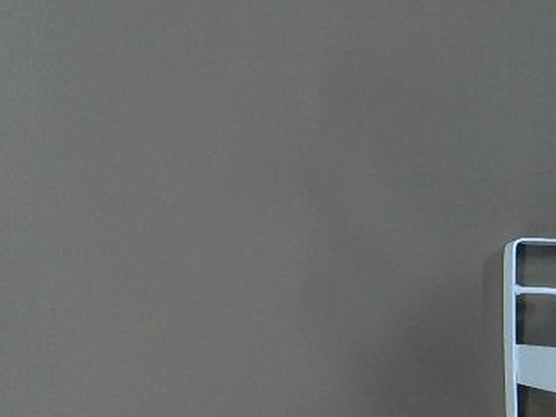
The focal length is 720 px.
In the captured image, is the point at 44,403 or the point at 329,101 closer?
the point at 44,403

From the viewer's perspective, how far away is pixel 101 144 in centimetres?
39.2

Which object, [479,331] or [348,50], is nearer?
[479,331]

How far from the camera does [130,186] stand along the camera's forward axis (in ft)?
1.274

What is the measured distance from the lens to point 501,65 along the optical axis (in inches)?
15.90

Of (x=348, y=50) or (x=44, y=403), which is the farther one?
(x=348, y=50)

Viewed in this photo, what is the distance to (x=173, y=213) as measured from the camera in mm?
386

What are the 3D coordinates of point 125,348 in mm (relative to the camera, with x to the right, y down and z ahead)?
(-80, 74, 373)

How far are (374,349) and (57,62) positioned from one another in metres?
0.232

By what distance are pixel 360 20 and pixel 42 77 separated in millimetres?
177

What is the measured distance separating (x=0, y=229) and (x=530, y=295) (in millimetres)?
285

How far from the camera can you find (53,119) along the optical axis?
393mm

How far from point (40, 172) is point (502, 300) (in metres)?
0.257

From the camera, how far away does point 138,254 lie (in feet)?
1.253

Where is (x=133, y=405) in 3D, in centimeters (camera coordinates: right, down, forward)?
(-7.6, 10.3, 36.8)

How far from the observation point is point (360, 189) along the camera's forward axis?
391mm

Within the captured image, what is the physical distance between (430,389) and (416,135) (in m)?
0.137

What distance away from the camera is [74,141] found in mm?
392

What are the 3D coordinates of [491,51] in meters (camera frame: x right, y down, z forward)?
(0.116, -0.085, 0.405)

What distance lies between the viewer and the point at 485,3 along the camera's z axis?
410mm

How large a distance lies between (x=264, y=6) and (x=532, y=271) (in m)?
0.204
